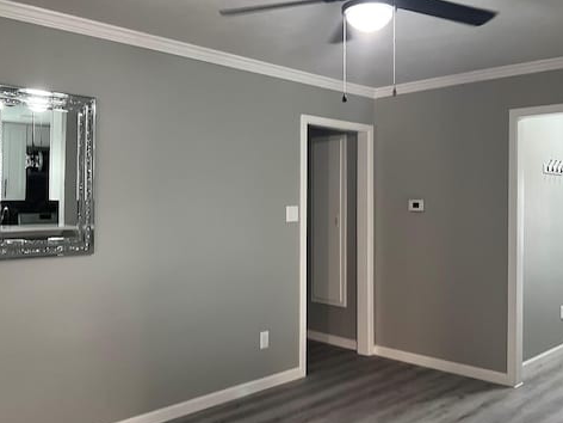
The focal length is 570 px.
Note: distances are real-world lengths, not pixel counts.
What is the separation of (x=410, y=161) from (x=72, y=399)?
126 inches

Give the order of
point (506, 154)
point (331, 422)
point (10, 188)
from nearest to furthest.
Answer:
1. point (10, 188)
2. point (331, 422)
3. point (506, 154)

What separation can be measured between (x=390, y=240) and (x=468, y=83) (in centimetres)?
150

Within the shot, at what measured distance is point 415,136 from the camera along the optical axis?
4884mm

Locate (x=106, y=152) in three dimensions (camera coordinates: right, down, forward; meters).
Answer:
(-1.02, -0.35, 3.40)

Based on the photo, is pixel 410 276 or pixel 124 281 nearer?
pixel 124 281

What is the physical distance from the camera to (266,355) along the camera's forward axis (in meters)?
4.31

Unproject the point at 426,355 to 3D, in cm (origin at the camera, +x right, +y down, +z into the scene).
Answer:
(124, 123, 485)

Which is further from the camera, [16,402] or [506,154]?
[506,154]

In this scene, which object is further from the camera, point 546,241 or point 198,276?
point 546,241

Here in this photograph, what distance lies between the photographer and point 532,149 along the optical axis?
480 centimetres

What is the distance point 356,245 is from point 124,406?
2.58m

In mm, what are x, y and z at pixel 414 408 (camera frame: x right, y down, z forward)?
(910, 1342, 3892)

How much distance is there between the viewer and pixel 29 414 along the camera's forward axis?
10.2ft

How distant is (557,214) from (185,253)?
3.44m

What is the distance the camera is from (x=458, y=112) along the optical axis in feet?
15.1

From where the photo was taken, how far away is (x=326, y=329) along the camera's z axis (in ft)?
18.6

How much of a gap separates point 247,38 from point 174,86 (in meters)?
0.57

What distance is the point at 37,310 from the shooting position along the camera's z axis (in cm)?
314

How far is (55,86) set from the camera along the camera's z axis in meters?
3.19

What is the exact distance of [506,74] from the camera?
4.27 metres

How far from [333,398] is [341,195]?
198 cm

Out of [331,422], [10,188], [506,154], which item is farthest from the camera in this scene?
[506,154]
